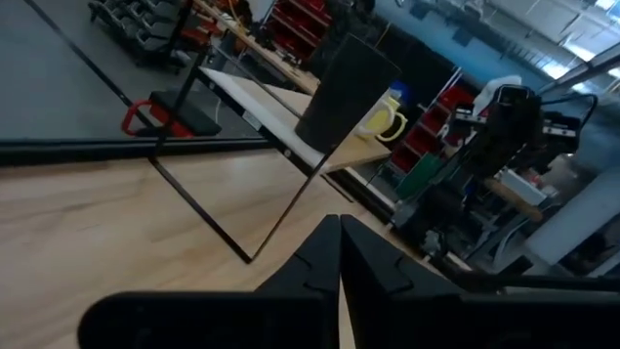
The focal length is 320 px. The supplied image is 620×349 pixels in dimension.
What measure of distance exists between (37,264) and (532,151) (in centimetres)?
63.8

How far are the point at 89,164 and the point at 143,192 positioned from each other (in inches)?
2.53

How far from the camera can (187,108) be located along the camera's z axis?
1.790 metres

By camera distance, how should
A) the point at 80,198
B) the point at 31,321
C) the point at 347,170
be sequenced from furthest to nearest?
the point at 347,170 > the point at 80,198 > the point at 31,321

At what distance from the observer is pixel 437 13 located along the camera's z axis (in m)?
4.107

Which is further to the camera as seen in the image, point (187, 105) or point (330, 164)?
point (187, 105)

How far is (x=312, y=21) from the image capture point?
409.3 centimetres

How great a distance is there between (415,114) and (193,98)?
2.671 meters

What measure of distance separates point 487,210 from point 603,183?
8.013ft

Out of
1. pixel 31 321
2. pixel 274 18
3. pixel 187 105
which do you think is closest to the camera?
pixel 31 321

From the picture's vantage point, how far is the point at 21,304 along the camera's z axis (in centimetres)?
21.9

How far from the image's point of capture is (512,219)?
90.08 inches

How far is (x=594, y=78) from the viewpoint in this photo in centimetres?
356.0

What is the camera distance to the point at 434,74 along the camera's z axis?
3.982 m

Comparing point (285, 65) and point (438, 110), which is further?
point (438, 110)

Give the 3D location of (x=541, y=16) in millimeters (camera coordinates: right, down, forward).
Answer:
(2464, -1685, 3329)

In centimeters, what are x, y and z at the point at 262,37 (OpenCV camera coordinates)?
(-39.4, -112.4, 260.6)

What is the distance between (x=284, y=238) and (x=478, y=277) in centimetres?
47.1

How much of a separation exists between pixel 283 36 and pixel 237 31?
6.903 ft

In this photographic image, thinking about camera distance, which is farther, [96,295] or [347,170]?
[347,170]

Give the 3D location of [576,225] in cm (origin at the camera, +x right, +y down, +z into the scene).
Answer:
(333.4, 63.6, 388.3)

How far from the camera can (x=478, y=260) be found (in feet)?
8.088

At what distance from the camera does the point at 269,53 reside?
238.9 centimetres
